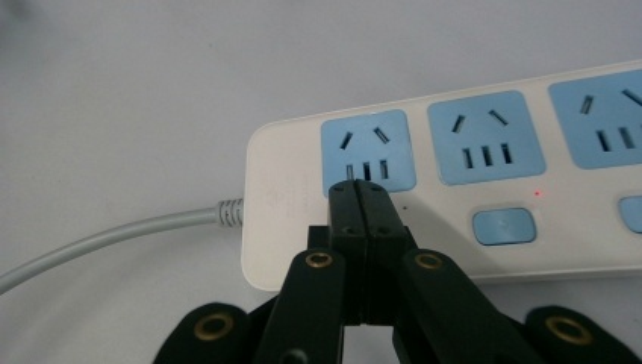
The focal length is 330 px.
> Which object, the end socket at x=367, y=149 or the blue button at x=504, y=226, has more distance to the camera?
end socket
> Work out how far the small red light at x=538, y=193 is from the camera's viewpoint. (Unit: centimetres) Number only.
10.5
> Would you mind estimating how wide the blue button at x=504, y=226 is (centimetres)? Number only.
1.2
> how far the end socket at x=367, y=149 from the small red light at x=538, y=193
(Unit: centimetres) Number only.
5.8
